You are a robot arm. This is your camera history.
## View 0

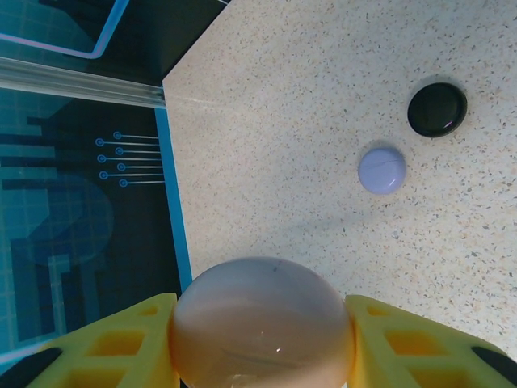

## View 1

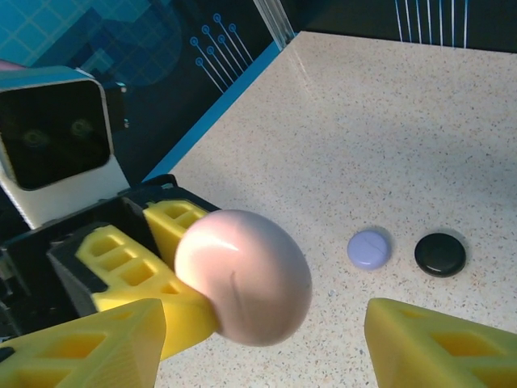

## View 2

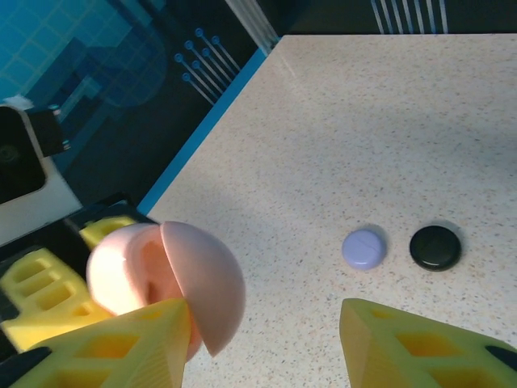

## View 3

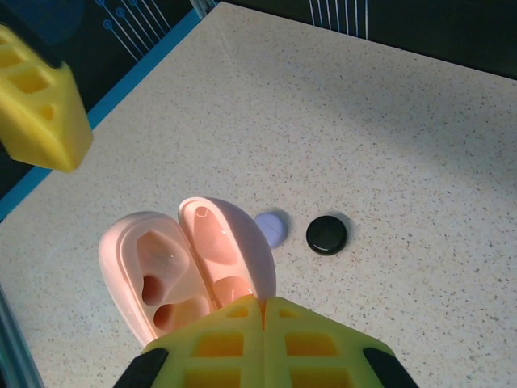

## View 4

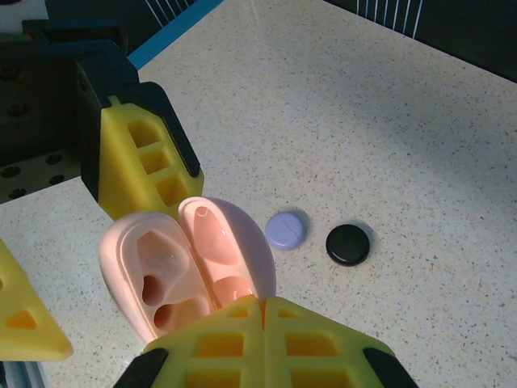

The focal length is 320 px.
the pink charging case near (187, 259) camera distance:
9 cm.
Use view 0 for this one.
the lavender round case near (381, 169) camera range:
32 cm.
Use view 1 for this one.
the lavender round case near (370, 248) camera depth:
37 cm.
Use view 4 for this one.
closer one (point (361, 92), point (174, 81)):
Point (361, 92).
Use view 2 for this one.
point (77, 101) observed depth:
61 cm.
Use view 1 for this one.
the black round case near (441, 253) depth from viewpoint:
33 cm.
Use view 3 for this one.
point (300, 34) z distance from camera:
57 cm.
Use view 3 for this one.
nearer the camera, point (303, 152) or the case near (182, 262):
The case near (182, 262).
